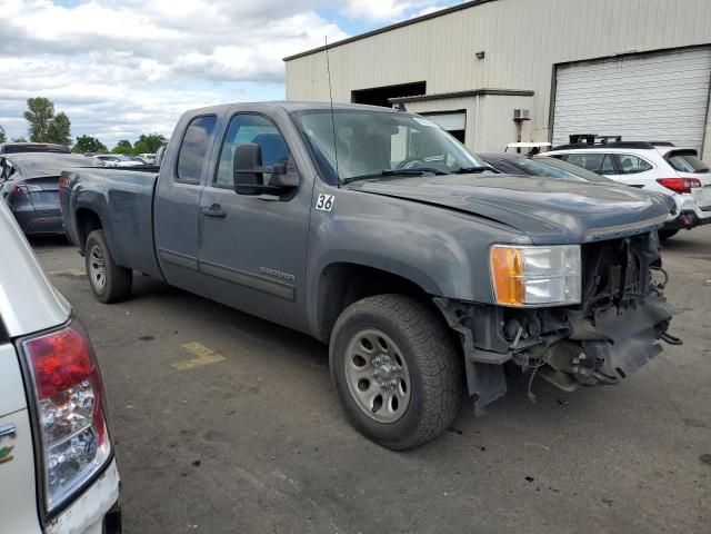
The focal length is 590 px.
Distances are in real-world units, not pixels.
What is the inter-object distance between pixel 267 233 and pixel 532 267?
71.8 inches

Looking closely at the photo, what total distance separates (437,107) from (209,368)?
53.5ft

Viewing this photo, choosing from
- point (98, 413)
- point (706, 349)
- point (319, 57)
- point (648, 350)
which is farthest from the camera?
point (319, 57)

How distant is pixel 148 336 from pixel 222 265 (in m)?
1.40

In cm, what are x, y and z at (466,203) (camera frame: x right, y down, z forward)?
(56, -32, 298)

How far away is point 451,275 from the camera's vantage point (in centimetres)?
279

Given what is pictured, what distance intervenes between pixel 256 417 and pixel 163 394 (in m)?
0.77

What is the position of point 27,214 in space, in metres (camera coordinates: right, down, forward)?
(-5.43, -0.87, 9.71)

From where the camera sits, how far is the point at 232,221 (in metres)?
4.09

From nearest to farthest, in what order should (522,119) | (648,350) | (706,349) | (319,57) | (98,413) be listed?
(98,413) → (648,350) → (706,349) → (522,119) → (319,57)

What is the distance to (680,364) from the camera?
4.51 metres

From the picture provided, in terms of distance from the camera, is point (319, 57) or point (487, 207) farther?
point (319, 57)

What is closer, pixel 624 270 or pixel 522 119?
pixel 624 270

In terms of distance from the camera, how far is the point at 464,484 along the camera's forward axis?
2939mm

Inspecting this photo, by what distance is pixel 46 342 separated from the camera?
1.49m

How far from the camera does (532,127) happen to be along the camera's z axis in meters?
18.7

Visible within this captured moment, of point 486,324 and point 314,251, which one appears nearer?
point 486,324

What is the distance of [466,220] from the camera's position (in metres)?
2.84

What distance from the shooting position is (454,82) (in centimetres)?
2136

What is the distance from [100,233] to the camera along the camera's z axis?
601cm

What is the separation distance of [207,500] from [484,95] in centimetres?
1653

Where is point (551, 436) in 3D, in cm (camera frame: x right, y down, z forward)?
(114, 99, 341)

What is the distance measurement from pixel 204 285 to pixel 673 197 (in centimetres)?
783
